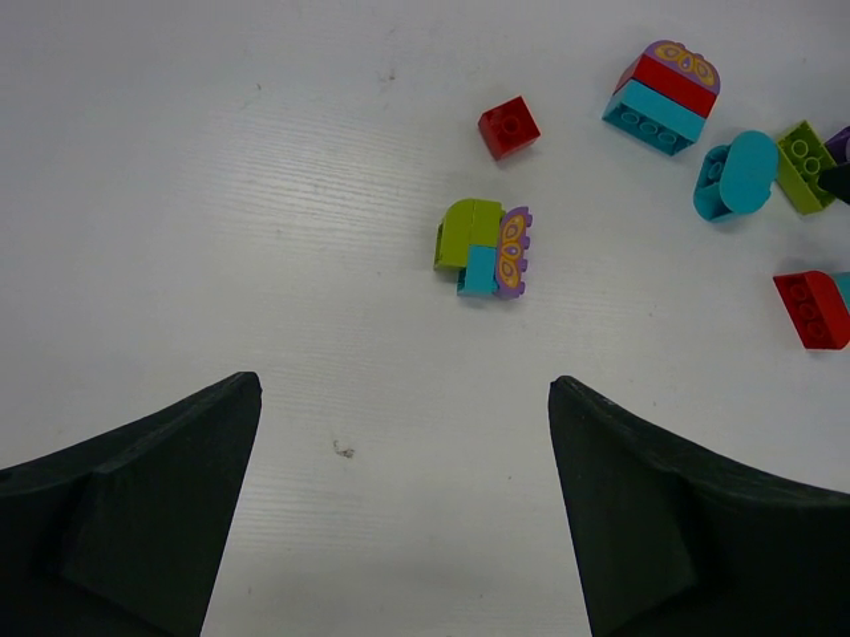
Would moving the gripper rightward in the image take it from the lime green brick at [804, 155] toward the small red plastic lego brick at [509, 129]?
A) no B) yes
A) no

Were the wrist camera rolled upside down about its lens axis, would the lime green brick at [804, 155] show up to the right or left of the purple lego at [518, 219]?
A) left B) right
A) left

